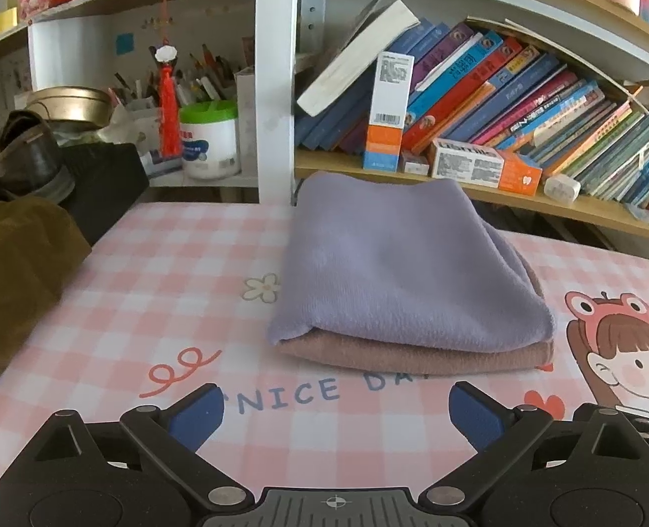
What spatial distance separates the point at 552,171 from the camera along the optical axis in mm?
445

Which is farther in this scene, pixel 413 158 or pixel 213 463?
pixel 413 158

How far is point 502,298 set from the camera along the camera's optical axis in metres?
0.222

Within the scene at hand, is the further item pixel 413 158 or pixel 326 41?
pixel 326 41

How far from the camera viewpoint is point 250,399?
214mm

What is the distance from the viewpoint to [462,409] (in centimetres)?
12.3

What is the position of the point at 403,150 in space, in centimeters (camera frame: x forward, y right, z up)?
(46.2, 10.0, 14.7)

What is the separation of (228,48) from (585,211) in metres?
0.627

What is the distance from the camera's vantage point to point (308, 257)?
9.72 inches

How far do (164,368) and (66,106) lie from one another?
405 mm

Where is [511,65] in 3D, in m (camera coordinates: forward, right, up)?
(0.391, 0.235, 0.263)

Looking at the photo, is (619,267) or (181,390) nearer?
(181,390)

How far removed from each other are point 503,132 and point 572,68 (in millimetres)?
143

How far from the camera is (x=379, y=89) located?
0.377 m

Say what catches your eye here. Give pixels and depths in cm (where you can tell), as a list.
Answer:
- dark shoe (26,152)
- bookshelf (511,197): 42.1 cm
- table (146,272): 31.7 cm
- lilac cloth (402,272): 24.4 cm
- dusty-pink cloth (417,356): 22.4 cm

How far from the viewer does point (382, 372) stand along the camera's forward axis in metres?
0.237

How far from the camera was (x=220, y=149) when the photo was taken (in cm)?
46.5

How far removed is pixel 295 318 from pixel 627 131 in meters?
0.558
